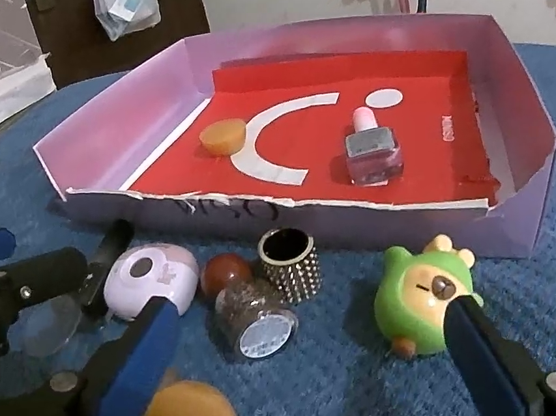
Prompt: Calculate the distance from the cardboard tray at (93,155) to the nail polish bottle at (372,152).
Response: 22 centimetres

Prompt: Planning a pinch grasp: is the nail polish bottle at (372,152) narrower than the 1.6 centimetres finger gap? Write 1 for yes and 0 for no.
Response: 0

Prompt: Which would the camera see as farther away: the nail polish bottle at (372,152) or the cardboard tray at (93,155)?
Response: The cardboard tray

